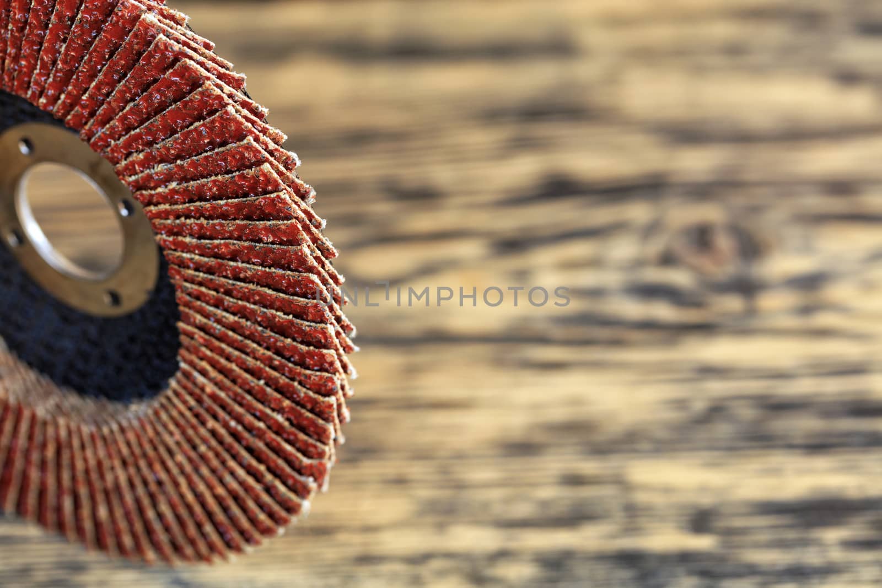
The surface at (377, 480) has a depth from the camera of 206 mm.
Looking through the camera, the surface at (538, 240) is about 229 mm away.
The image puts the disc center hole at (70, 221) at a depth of 235 mm.
